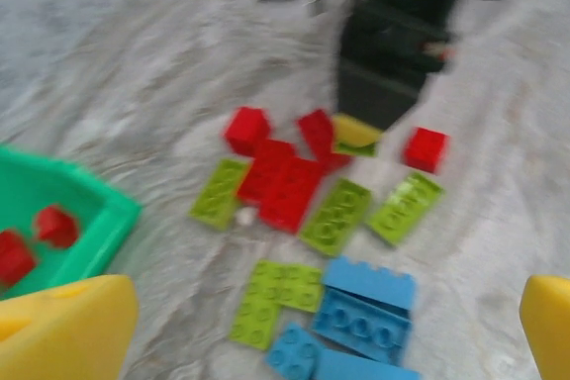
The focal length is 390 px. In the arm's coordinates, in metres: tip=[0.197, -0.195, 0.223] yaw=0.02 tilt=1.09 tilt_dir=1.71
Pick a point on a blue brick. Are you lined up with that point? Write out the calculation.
Blue brick: at (343, 371)
Going straight down, the gripper lands at: (393, 379)
Offset right in the picture: about -0.031 m
Offset up in the picture: about 0.005 m
Picture right, in the arm's axes = (cos(yaw), sin(yaw)) = (cos(0.02), sin(0.02)) = (1.000, 0.020)
Picture up, in the arm's axes = (-sin(yaw), cos(yaw)) = (-0.020, 1.000)
Move = offset right * picture right + offset up * picture up = -0.031 * (1.000, 0.020) + 0.005 * (-0.020, 1.000) = (-0.031, 0.004) m
New position = tip + move = (0.197, -0.195) + (-0.031, 0.004) = (0.166, -0.191) m
Length of the move = sqrt((-0.031)^2 + 0.004^2) = 0.031 m
Lined up (within 0.02 m)? 0.031 >= 0.02, so no
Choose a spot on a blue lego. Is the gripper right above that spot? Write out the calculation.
Blue lego: at (361, 327)
Going straight down, the gripper lands at: (393, 379)
Offset right in the picture: about -0.019 m
Offset up in the picture: about 0.033 m
Picture right, in the arm's axes = (cos(yaw), sin(yaw)) = (cos(0.02), sin(0.02)) = (1.000, 0.020)
Picture up, in the arm's axes = (-sin(yaw), cos(yaw)) = (-0.020, 1.000)
Move = offset right * picture right + offset up * picture up = -0.019 * (1.000, 0.020) + 0.033 * (-0.020, 1.000) = (-0.020, 0.033) m
New position = tip + move = (0.197, -0.195) + (-0.020, 0.033) = (0.177, -0.162) m
Length of the move = sqrt((-0.020)^2 + 0.033^2) = 0.039 m
Lined up (within 0.02 m)? 0.039 >= 0.02, so no
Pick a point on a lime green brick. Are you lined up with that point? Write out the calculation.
Lime green brick: at (410, 201)
Going straight down, the gripper lands at: (393, 379)
Offset right in the picture: about 0.025 m
Offset up in the picture: about 0.130 m
Picture right, in the arm's axes = (cos(yaw), sin(yaw)) = (cos(0.02), sin(0.02)) = (1.000, 0.020)
Picture up, in the arm's axes = (-sin(yaw), cos(yaw)) = (-0.020, 1.000)
Move = offset right * picture right + offset up * picture up = 0.025 * (1.000, 0.020) + 0.130 * (-0.020, 1.000) = (0.022, 0.131) m
New position = tip + move = (0.197, -0.195) + (0.022, 0.131) = (0.219, -0.064) m
Length of the move = sqrt(0.022^2 + 0.131^2) = 0.133 m
Lined up (within 0.02 m)? 0.133 >= 0.02, so no
